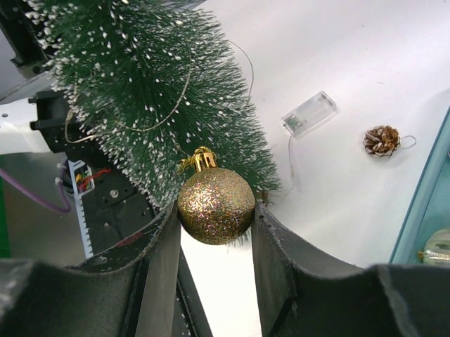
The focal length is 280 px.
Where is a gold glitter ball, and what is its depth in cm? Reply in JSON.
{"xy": [216, 199], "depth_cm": 12.3}
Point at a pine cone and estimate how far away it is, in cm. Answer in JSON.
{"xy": [382, 140], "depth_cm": 35.6}
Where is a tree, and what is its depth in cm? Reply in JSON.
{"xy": [148, 71], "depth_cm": 14.0}
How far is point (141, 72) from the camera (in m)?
0.14
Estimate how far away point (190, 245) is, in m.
0.41
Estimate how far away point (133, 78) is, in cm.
13.8
